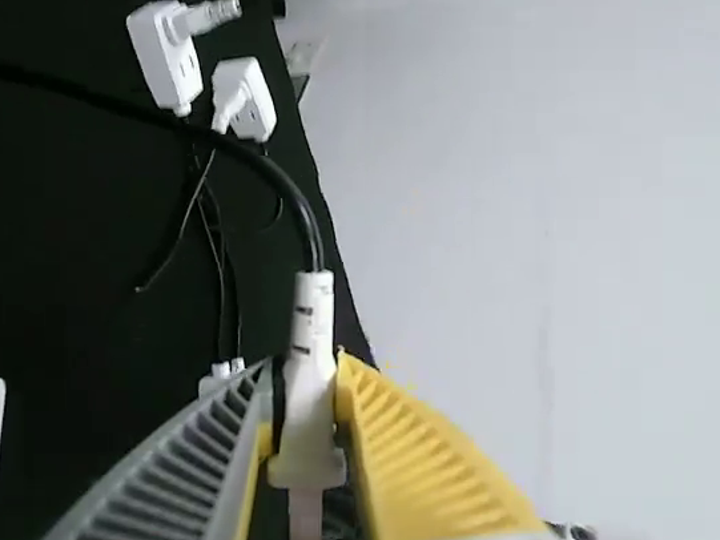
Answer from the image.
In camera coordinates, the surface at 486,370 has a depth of 0.842 metres.
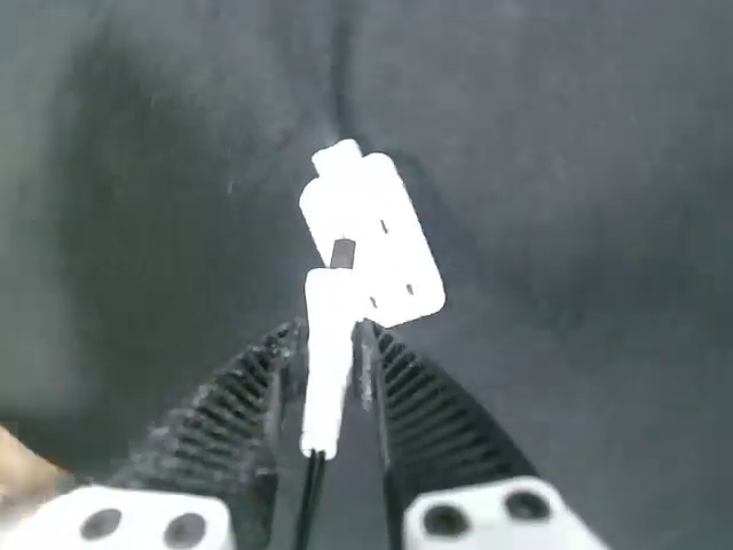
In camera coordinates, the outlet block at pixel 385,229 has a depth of 0.154 metres.
